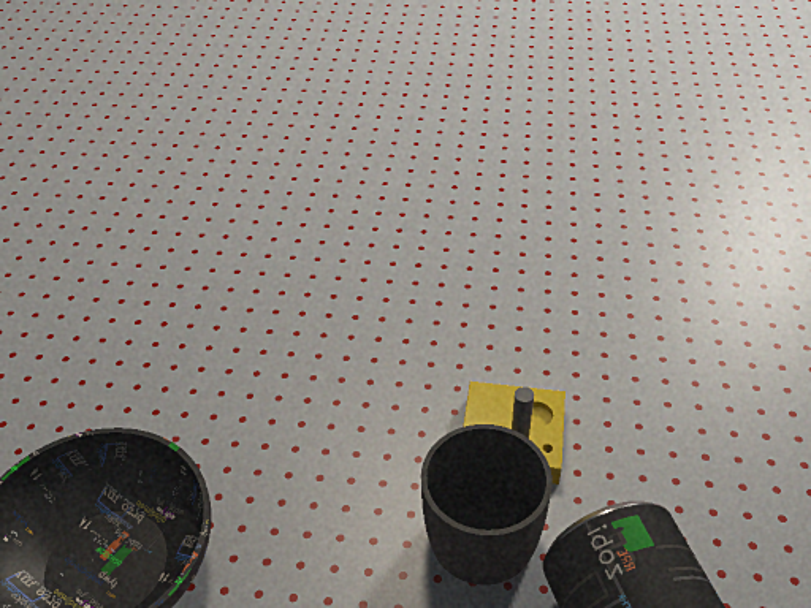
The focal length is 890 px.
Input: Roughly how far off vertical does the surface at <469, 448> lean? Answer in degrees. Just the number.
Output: 1
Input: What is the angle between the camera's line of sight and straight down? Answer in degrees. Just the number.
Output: 45
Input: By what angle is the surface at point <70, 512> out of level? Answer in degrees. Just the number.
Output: 34
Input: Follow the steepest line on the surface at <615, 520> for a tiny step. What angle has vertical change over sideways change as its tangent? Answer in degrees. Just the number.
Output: 6
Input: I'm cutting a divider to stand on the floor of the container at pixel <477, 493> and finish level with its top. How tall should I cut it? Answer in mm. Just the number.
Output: 60
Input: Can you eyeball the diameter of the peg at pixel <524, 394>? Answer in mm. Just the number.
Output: 11
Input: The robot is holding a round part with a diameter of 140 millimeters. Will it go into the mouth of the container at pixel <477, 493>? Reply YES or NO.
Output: NO.
